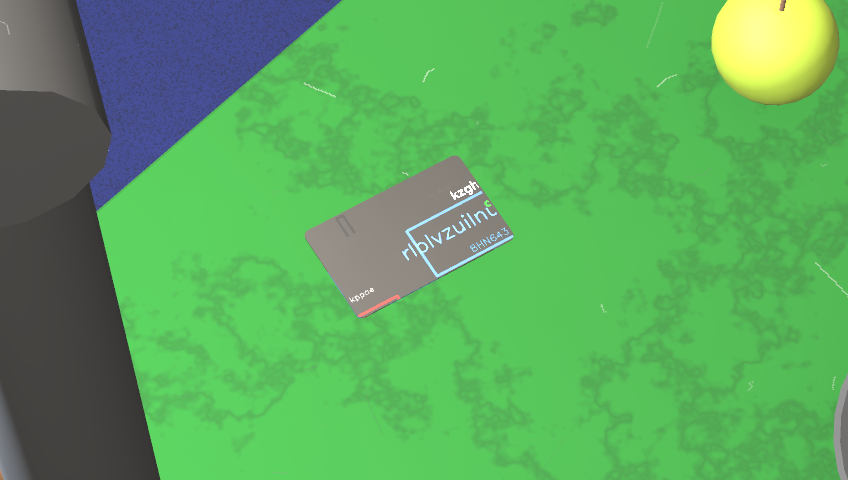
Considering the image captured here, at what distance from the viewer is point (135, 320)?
1322 mm

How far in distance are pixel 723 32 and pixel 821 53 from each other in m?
0.047

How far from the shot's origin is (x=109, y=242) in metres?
1.343

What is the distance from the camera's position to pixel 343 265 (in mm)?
1336

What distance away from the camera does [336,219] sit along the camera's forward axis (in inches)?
53.07

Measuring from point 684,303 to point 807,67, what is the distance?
0.127 m

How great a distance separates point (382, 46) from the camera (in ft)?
4.583

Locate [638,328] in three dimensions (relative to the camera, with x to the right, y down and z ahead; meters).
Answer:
(0.100, 0.041, 1.321)

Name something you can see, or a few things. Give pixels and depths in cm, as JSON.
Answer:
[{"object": "card", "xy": [408, 236], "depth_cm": 134.3}]

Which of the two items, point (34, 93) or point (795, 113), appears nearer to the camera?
point (34, 93)

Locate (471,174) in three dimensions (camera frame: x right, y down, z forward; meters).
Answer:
(0.023, -0.031, 1.360)

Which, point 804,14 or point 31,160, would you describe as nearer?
point 31,160

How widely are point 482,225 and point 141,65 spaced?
90.8 centimetres

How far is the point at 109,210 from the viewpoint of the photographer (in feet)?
4.433

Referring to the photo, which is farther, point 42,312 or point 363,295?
point 363,295

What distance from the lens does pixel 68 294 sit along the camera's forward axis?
79.0cm

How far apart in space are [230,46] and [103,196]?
0.164 metres

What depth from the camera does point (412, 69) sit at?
139.0 cm
